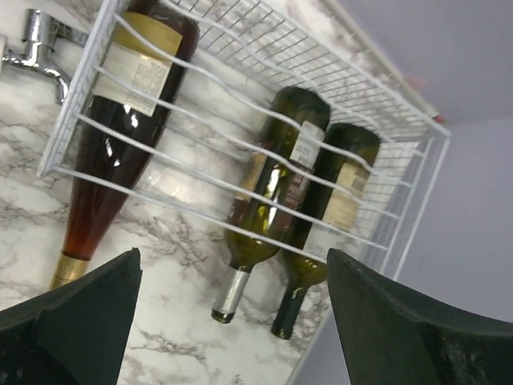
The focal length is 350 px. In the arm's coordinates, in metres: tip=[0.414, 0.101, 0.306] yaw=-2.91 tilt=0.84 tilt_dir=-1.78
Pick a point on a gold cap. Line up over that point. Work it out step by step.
Gold cap: pixel (70, 268)
Spot straight below the gripper: (138, 204)
Error right in the picture ~ -0.075 m
Error up in the picture ~ -0.056 m
Picture right, in the arm's axes = (cos(yaw), sin(yaw)) = (cos(-2.91), sin(-2.91)) = (-0.973, -0.230)
Picture up, in the arm's axes = (-sin(yaw), cos(yaw)) = (0.230, -0.973)
Move = error right * picture right + error up * picture up = -0.075 * (-0.973, -0.230) + (-0.056) * (0.230, -0.973) = (0.060, 0.072) m
Goal = tip + move = (0.414, 0.101) + (0.060, 0.072) = (0.474, 0.173) m
Length of the move = sqrt(0.060**2 + 0.072**2) = 0.094 m
Lined up already (within 0.02 m)? 0.094 >= 0.02, so no
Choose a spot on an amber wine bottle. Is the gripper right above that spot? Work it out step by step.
Amber wine bottle: pixel (107, 158)
Spot straight below the gripper: (138, 204)
Error right in the picture ~ -0.035 m
Error up in the picture ~ 0.050 m
Picture right, in the arm's axes = (cos(yaw), sin(yaw)) = (cos(-2.91), sin(-2.91)) = (-0.973, -0.230)
Picture up, in the arm's axes = (-sin(yaw), cos(yaw)) = (0.230, -0.973)
Move = error right * picture right + error up * picture up = -0.035 * (-0.973, -0.230) + 0.050 * (0.230, -0.973) = (0.046, -0.041) m
Goal = tip + move = (0.414, 0.101) + (0.046, -0.041) = (0.460, 0.060) m
Length of the move = sqrt(0.046**2 + (-0.041)**2) = 0.062 m
Lined up (within 0.02 m)? 0.062 >= 0.02, so no
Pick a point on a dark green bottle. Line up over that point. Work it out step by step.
Dark green bottle: pixel (267, 177)
Spot straight below the gripper: (138, 204)
Error right in the picture ~ 0.133 m
Error up in the picture ~ 0.028 m
Picture right, in the arm's axes = (cos(yaw), sin(yaw)) = (cos(-2.91), sin(-2.91)) = (-0.973, -0.230)
Picture up, in the arm's axes = (-sin(yaw), cos(yaw)) = (0.230, -0.973)
Move = error right * picture right + error up * picture up = 0.133 * (-0.973, -0.230) + 0.028 * (0.230, -0.973) = (-0.123, -0.058) m
Goal = tip + move = (0.414, 0.101) + (-0.123, -0.058) = (0.291, 0.043) m
Length of the move = sqrt((-0.123)**2 + (-0.058)**2) = 0.136 m
Lined up already (within 0.02 m)? 0.136 >= 0.02, so no
